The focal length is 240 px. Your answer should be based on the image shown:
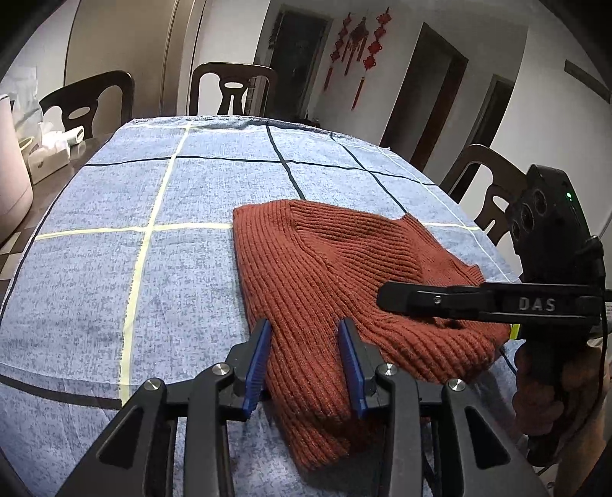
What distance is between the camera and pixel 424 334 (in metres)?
0.11

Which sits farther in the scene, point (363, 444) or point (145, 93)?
point (145, 93)

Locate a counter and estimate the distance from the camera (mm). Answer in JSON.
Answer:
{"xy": [114, 237], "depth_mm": 165}

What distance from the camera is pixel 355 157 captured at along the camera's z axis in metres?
0.44

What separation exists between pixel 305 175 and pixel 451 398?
0.32 metres

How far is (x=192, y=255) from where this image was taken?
0.18m

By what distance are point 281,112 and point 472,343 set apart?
3.98 metres

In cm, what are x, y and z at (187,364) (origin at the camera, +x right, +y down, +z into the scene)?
(-6.8, 6.0, 11.8)

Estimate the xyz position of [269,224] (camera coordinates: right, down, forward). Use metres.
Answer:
(-0.025, -0.031, 0.184)

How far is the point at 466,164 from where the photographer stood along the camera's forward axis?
1.674 ft

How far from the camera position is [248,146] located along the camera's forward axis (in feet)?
1.19

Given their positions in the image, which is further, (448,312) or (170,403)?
(448,312)

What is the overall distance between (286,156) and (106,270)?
0.31 meters

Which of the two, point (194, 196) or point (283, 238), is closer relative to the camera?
point (283, 238)

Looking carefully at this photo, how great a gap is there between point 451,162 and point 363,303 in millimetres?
3112

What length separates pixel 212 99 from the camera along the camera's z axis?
0.87 m

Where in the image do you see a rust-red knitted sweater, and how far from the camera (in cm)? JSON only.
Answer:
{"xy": [344, 275], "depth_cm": 14.9}

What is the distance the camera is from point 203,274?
16.9 centimetres

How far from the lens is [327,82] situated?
2604mm
